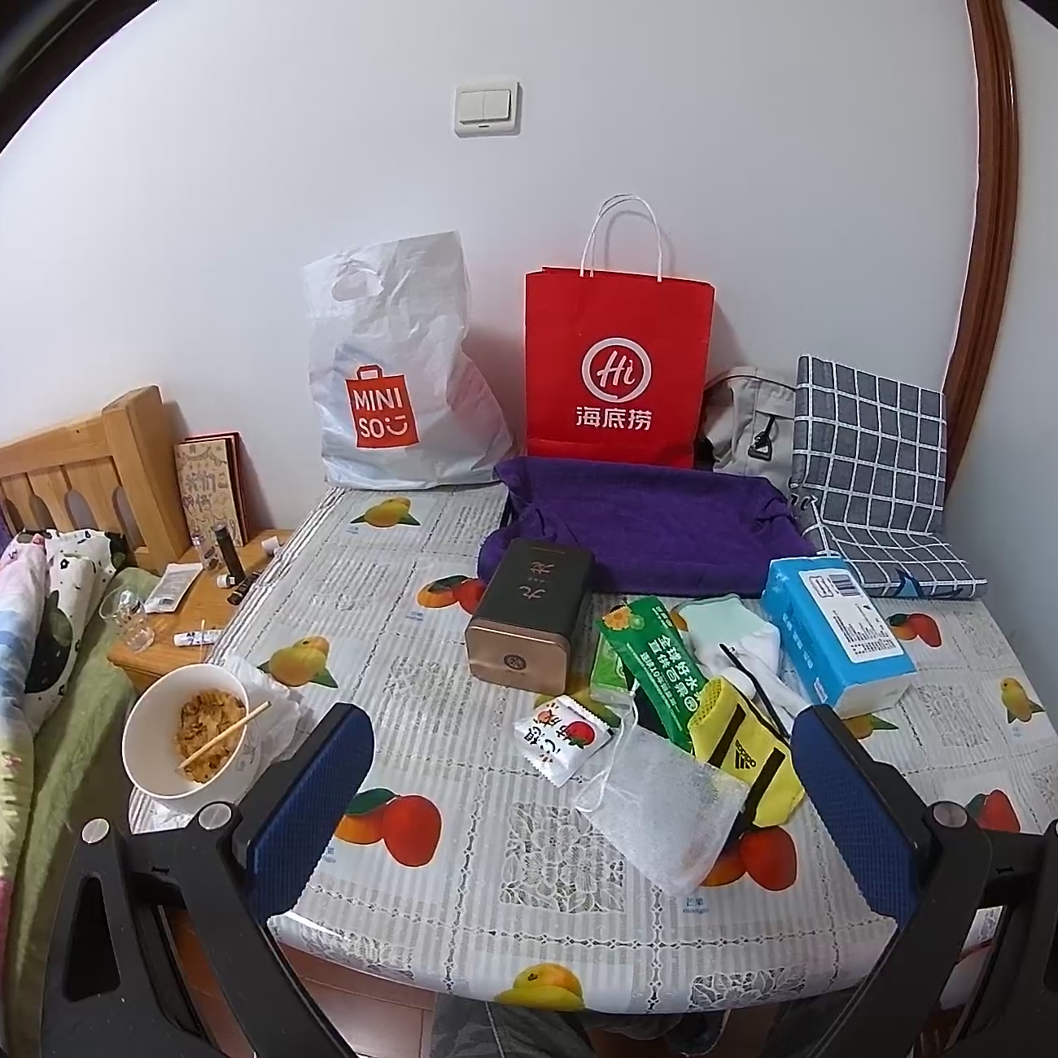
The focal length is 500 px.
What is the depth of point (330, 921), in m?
0.227
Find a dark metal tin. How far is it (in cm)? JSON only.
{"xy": [529, 619], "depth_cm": 37.4}
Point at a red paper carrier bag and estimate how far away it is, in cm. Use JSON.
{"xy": [618, 367], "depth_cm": 58.2}
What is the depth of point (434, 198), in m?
0.538
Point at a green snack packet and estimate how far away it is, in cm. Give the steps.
Pixel: (659, 668)
Edges: (637, 689), (692, 656)
Size in pixels = √((692 − 637)² + (689 − 656)²) = 64 px
Actual size ≈ 4.6 cm
Depth = focal length × actual size / size in pixels = 500 × 4.6 / 64 = 35.9 cm
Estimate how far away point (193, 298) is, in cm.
57.7
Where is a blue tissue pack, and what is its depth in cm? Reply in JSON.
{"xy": [837, 636], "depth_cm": 38.2}
